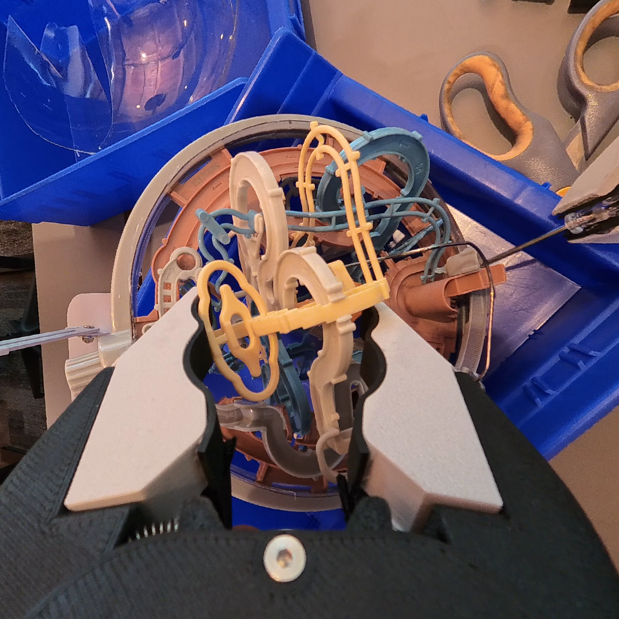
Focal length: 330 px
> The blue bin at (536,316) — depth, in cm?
Close to 22.1 cm.
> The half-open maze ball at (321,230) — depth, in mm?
Close to 155 mm.
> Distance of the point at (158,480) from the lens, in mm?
The depth is 60 mm.
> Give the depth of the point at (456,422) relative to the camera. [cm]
Roughly 7.6 cm.
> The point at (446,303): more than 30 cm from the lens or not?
No
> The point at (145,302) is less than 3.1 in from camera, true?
No
